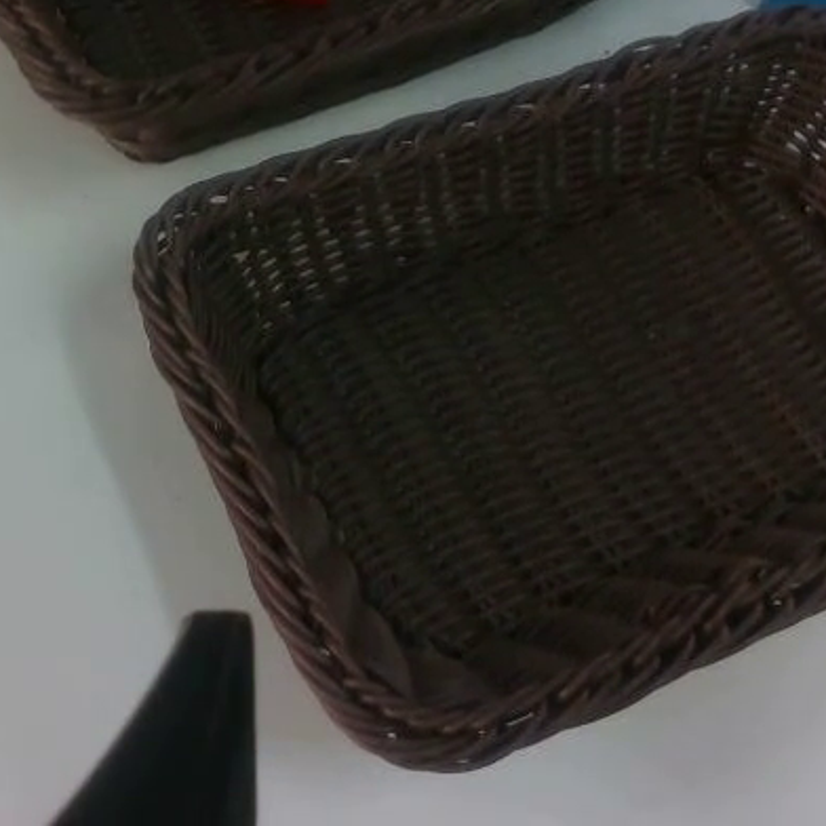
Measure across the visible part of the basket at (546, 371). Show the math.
True span ~ 19.6 cm
Edges: (503, 95), (684, 670)
Span in pixels = sqrt((684 - 503)**2 + (670 - 95)**2) = 603 px
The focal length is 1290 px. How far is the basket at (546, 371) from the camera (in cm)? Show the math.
Depth = focal length * true span / span in pixels = 1290 * 19.6 / 603 = 41.9 cm
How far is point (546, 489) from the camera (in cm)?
42.8
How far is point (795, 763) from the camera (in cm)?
40.4
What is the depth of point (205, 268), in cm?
41.3
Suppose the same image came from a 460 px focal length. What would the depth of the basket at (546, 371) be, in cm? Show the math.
Depth = focal length * true span / span in pixels = 460 * 19.6 / 603 = 15.0 cm
